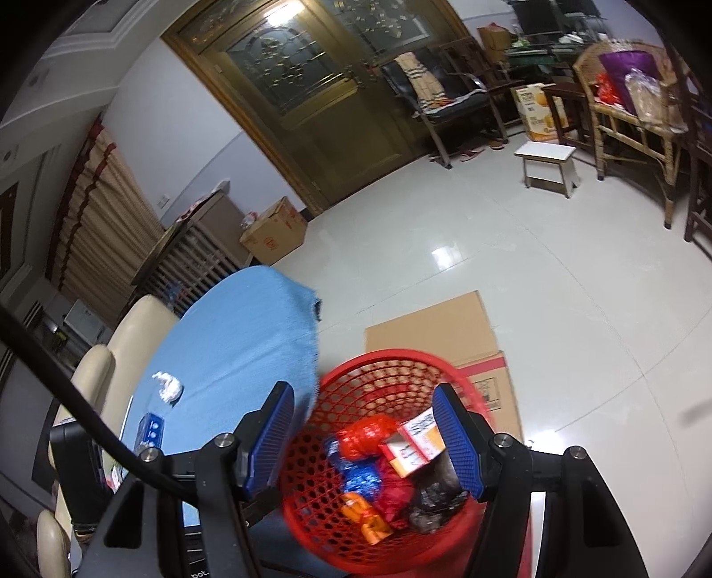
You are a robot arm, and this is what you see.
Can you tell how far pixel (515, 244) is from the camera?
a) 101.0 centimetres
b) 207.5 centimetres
a
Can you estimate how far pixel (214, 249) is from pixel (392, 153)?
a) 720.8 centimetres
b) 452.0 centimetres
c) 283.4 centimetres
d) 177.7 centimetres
d
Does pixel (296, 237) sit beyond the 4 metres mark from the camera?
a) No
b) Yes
a
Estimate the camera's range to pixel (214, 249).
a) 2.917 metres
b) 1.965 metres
b
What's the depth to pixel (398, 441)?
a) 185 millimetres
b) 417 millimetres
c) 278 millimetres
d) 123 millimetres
c
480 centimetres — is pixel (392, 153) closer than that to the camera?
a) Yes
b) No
a
